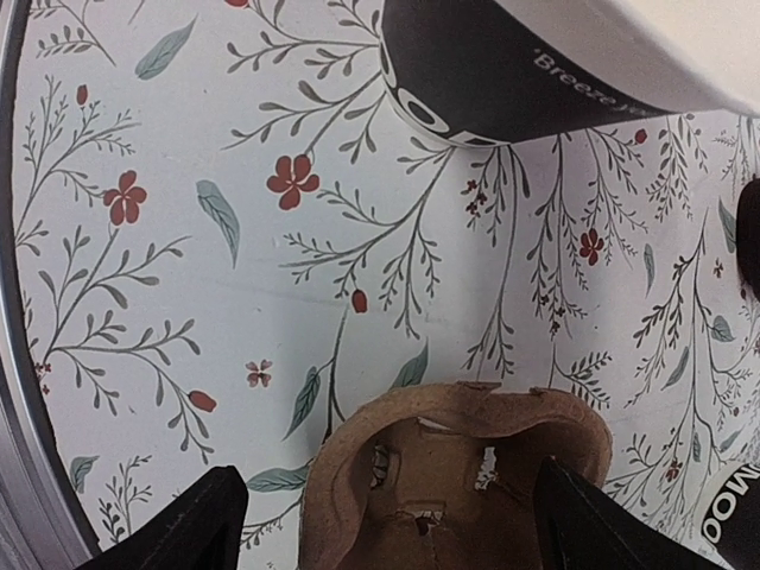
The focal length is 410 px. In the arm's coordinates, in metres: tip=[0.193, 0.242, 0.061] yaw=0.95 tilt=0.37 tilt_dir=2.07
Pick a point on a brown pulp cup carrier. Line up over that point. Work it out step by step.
Brown pulp cup carrier: pixel (416, 513)
Going straight down, the gripper lands at: (362, 407)
Offset right in the image ≈ 0.020 m
Offset up in the image ≈ -0.054 m
Image right, in the arm's axes = (cos(yaw), sin(yaw)) = (cos(0.95), sin(0.95)) = (0.582, 0.813)
Image up, in the arm's axes = (-sin(yaw), cos(yaw)) = (-0.813, 0.582)
Move = offset right × image right + offset up × image up = 0.020 × (0.582, 0.813) + (-0.054) × (-0.813, 0.582) = (0.056, -0.015) m
Goal = tip + move = (0.193, 0.242) + (0.056, -0.015) = (0.249, 0.227) m
Distance to move = √(0.056² + (-0.015)²) = 0.058 m
Lined up to begin with (within 0.02 m)? 0.058 ≥ 0.02, so no
